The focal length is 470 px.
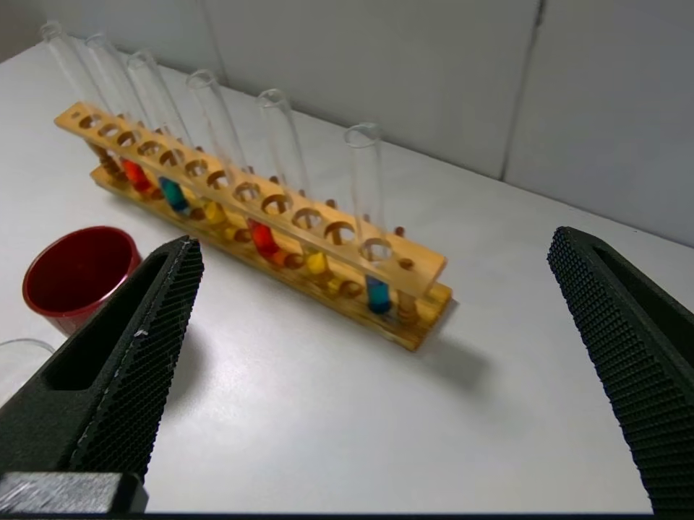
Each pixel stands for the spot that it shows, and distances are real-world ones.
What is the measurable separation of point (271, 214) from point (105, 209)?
24.8 cm

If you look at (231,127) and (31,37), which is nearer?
(231,127)

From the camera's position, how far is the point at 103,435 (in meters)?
0.074

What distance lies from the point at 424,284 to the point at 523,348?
11.8 centimetres

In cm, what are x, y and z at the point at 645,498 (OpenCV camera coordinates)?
(18.8, 15.0, 29.5)

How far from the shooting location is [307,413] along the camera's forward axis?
345 millimetres

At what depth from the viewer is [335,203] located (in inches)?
18.67

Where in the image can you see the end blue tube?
(377,293)

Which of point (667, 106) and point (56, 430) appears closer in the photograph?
point (56, 430)

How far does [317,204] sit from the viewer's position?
358mm

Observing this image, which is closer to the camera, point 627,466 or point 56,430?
point 56,430

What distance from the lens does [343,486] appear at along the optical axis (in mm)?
311

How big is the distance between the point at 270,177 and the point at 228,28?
0.212 m

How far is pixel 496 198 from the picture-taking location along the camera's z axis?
0.472 meters

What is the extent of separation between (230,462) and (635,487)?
268 mm

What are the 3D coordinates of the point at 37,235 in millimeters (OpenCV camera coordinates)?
(-325, -26, 486)

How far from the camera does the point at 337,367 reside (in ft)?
1.206

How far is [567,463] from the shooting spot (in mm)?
311
